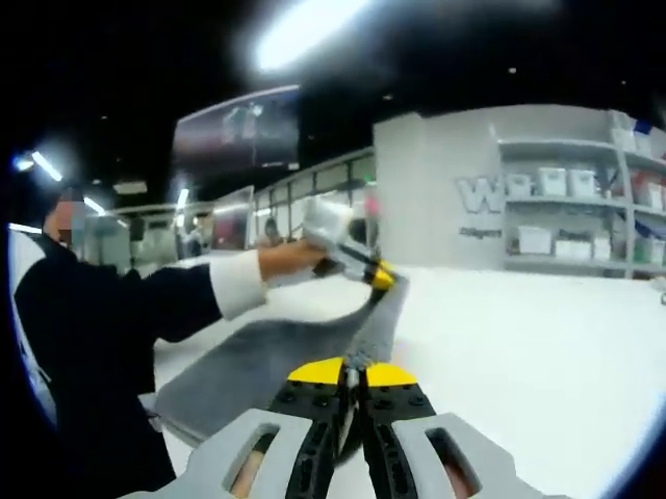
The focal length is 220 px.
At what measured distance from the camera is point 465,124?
2.172 metres

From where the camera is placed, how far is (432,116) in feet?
7.980

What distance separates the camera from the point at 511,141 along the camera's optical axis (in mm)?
1409

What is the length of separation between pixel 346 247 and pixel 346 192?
4082mm

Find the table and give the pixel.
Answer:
(520,353)

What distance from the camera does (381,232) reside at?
3.143m

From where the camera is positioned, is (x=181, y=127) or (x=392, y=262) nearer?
(x=181, y=127)

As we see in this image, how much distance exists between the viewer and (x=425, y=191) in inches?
105.55

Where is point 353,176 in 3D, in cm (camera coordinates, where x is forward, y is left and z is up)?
(409.5, -10.6, 161.3)

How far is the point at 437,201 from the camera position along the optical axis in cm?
262.3

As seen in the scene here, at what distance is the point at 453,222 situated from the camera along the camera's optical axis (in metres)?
2.534

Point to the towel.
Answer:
(255, 364)

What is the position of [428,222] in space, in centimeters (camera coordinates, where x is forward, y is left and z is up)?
(273.0, -104.9, 46.9)

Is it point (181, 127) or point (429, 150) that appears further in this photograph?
point (429, 150)

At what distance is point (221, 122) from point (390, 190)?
2.624m

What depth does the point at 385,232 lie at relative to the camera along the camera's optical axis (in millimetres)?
3108

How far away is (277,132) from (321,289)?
0.582 metres

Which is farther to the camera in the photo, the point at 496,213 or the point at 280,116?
the point at 496,213

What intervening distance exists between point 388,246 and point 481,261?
1315 mm
